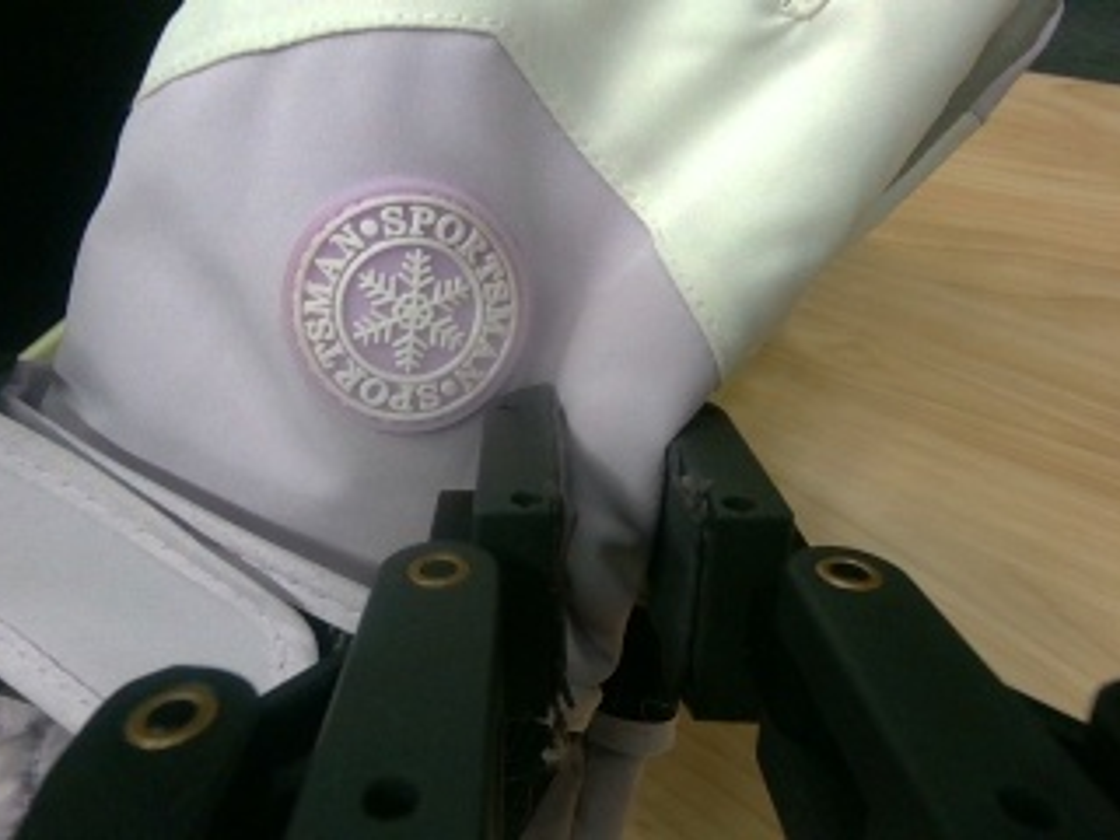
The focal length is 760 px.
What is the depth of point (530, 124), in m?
0.088
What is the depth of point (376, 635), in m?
0.061
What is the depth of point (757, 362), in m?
0.305
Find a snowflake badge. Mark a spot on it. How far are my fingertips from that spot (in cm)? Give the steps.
Where the fingertips would meet: at (584, 463), depth ~ 11.2 cm
Snowflake badge: at (404, 316), depth ~ 9.1 cm
Ahead = object depth - fingertip depth = 9.1 - 11.2 = -2.1 cm
Right of the fingertips ~ -2.3 cm
Down from the fingertips ~ -1.9 cm
Distance = sqrt(ahead**2 + right**2 + down**2) = sqrt((-2.1)**2 + (-2.3)**2 + (-1.9)**2) = 3.6 cm
